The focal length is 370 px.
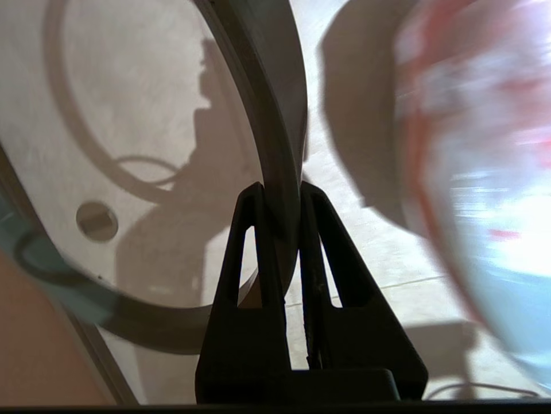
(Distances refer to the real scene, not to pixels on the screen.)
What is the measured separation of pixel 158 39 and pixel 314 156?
0.23m

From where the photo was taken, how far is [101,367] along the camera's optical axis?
0.56 m

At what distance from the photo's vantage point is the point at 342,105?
43.9 cm

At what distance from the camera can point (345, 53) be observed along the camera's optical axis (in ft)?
1.39

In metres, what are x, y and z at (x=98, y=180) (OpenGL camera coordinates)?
(-0.243, 0.037, -0.492)

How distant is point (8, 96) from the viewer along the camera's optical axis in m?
0.47

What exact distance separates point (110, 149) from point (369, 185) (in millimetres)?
337

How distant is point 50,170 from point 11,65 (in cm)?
14.1

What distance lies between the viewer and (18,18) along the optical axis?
1.436 ft

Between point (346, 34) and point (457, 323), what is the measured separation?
0.40 meters

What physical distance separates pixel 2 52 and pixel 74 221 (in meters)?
0.24

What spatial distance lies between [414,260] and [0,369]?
52.1 cm

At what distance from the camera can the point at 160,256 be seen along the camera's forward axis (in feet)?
1.71

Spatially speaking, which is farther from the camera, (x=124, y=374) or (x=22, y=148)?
(x=124, y=374)

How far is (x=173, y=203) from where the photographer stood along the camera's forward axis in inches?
19.46

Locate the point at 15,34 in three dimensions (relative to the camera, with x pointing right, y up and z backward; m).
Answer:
(-0.328, 0.217, -0.444)

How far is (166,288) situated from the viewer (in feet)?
1.75

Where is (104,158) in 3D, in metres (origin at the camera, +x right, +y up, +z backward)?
(-0.229, 0.065, -0.483)

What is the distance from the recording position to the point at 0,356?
0.41 metres

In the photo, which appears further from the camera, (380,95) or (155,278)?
(155,278)

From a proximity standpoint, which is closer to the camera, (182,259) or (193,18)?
(193,18)
